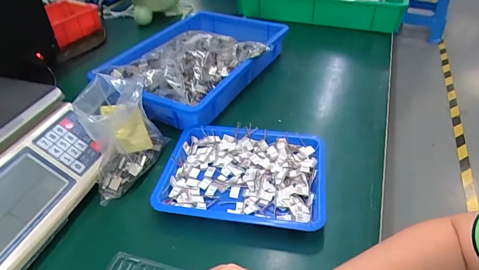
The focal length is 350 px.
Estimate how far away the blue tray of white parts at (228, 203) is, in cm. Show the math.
Edge pixels: (150, 195), (326, 217)
Actual size: about 24.4 cm
Size in the image = sqrt((326 - 150)^2 + (217 - 195)^2) = 177 px
Depth = focal length * actual size / size in the image = 350 * 24.4 / 177 = 48.2 cm
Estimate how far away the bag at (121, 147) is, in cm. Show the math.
Edge pixels: (98, 73), (130, 188)
Actual size: about 16.4 cm
Size in the image = sqrt((130 - 98)^2 + (188 - 73)^2) = 119 px
Depth = focal length * actual size / size in the image = 350 * 16.4 / 119 = 48.2 cm
